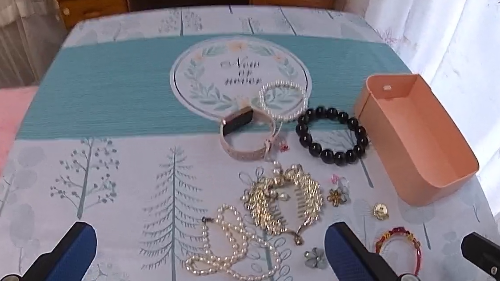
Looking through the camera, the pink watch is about 31 centimetres away.
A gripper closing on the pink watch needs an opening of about 6 centimetres.
